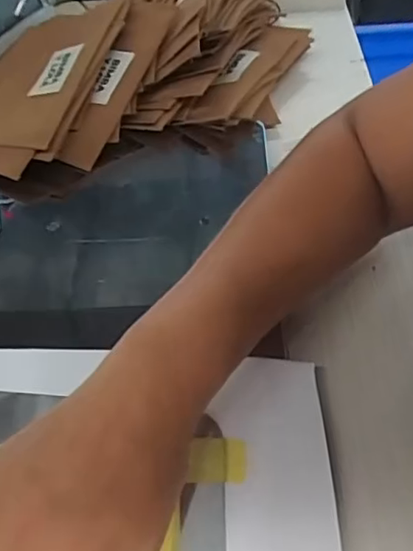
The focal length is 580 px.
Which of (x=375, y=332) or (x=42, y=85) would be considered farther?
(x=42, y=85)

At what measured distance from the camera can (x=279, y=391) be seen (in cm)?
35.3

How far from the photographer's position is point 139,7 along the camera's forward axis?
20.78 inches

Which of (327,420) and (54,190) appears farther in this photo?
(54,190)

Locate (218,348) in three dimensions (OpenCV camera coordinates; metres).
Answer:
(0.006, 0.037, 0.295)

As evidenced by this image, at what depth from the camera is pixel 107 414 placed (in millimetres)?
266

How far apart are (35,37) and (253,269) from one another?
1.399 feet

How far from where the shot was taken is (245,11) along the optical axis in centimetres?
56.6

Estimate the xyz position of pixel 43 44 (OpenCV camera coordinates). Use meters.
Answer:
(-0.169, -0.239, 0.583)

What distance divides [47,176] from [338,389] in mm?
304

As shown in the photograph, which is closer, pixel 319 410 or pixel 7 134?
pixel 319 410

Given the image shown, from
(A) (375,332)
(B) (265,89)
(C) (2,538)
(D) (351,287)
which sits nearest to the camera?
(C) (2,538)

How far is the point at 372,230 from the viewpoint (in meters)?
0.367

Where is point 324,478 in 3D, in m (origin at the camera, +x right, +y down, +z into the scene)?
(0.065, 0.112, 0.329)

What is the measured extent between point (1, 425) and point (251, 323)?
0.164 m

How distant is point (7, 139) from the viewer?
48.2cm

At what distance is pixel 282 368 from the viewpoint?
35.9 cm

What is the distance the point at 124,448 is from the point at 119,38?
0.391m

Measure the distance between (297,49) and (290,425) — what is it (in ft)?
1.323

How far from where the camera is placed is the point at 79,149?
1.619ft

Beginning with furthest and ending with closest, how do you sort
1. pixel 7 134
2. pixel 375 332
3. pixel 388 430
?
1. pixel 7 134
2. pixel 375 332
3. pixel 388 430

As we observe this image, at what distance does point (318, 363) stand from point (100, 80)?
31.9 centimetres

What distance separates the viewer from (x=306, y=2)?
2.207 ft
